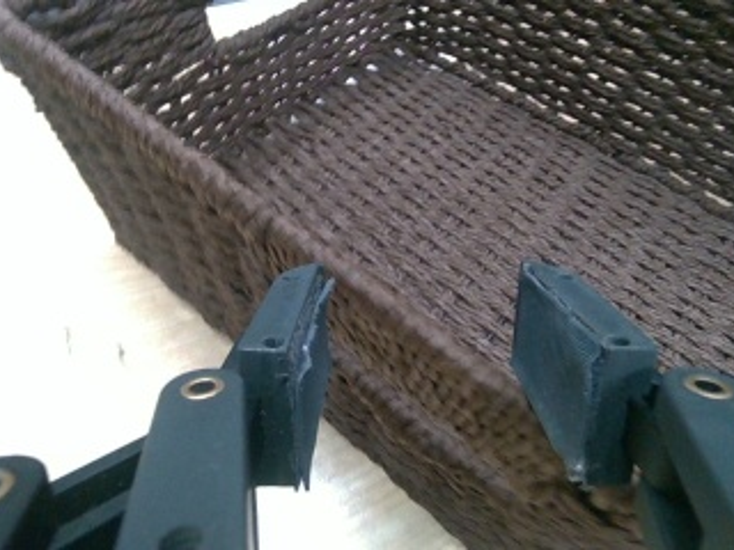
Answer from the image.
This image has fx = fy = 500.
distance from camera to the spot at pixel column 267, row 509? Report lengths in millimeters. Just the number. 190
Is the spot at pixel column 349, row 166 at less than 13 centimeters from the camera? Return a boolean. False
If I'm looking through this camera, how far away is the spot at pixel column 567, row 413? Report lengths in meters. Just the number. 0.08
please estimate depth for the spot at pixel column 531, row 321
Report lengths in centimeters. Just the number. 9
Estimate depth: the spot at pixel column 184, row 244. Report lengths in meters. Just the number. 0.19
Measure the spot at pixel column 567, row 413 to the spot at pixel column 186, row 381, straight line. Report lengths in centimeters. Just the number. 6
